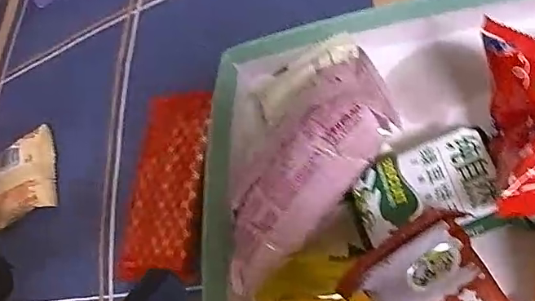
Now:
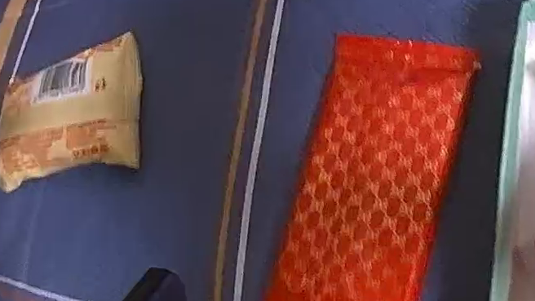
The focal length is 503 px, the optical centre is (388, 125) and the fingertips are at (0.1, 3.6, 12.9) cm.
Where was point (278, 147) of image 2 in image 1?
[127, 176]
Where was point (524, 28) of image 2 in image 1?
[231, 69]
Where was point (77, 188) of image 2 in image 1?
[22, 228]
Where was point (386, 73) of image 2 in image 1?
[181, 117]
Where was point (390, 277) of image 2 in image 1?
[183, 239]
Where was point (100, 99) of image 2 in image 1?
[29, 167]
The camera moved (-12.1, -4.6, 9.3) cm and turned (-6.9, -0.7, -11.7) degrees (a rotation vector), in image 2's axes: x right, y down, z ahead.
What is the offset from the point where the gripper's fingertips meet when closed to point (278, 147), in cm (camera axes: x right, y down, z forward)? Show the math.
Match in image 1: (127, 176)
Lens distortion: too large to triangulate
Depth ≈ 20.2 cm
Right of the camera = (x - centre x) × depth / focal length = (278 - 388) × 20.2 / 503 = -4.4 cm
Down from the camera = (y - centre y) × depth / focal length = (147 - 125) × 20.2 / 503 = 0.9 cm
From the fingertips = (right, down, depth) - fingertips = (-4.4, 0.9, 20.2) - (0.1, 3.6, 12.9) = (-4.5, -2.7, 7.3) cm
Is that point where the fingertips would close? no
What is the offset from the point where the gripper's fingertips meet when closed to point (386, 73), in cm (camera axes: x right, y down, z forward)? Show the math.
Match in image 1: (181, 117)
Lens distortion: too large to triangulate
Depth ≈ 19.5 cm
Right of the camera = (x - centre x) × depth / focal length = (386 - 388) × 19.5 / 503 = -0.1 cm
Down from the camera = (y - centre y) × depth / focal length = (73 - 125) × 19.5 / 503 = -2.0 cm
From the fingertips = (right, down, depth) - fingertips = (-0.1, -2.0, 19.5) - (0.1, 3.6, 12.9) = (-0.2, -5.6, 6.6) cm
Is that point where the fingertips would close? no
